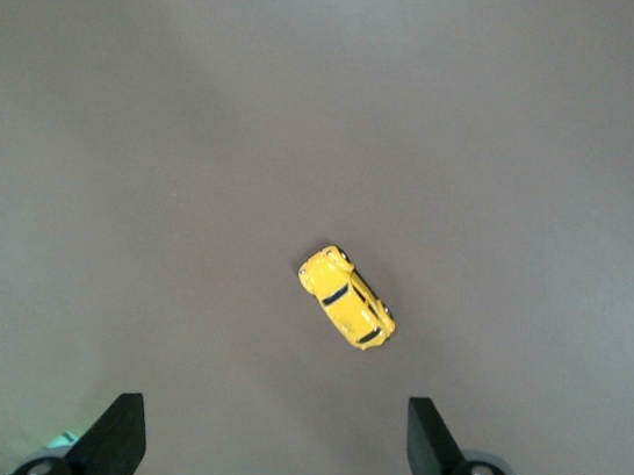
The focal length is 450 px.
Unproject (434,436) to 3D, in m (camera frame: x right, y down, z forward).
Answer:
(0.032, 0.054, 0.121)

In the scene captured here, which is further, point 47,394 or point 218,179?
point 47,394

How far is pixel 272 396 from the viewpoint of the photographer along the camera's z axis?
0.472m

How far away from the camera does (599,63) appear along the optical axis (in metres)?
0.360

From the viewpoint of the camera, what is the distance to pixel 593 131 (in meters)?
0.372

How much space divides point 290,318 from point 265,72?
9.19 inches

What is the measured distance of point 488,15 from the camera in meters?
0.363

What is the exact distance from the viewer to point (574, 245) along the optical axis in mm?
394

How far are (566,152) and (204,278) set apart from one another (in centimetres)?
34.9

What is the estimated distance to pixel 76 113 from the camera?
43.0cm

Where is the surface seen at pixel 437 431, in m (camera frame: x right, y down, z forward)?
(0.033, 0.053, 0.123)

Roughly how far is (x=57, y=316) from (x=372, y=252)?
352 mm

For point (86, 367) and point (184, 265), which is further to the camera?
point (86, 367)

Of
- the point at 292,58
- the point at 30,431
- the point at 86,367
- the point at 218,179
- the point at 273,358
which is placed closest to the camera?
the point at 292,58

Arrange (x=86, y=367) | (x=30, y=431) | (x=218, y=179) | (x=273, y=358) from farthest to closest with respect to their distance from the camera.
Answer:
(x=30, y=431), (x=86, y=367), (x=273, y=358), (x=218, y=179)

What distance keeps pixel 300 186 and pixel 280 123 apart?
0.059 metres

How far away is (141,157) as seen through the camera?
0.431 metres

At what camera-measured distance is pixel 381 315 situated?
41.4 centimetres

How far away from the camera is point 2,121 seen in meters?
0.442

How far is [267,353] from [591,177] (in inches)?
13.36

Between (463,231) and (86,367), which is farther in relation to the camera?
(86,367)

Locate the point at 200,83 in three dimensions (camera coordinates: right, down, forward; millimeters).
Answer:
(-106, -140, 407)

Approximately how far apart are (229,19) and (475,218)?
0.279 meters
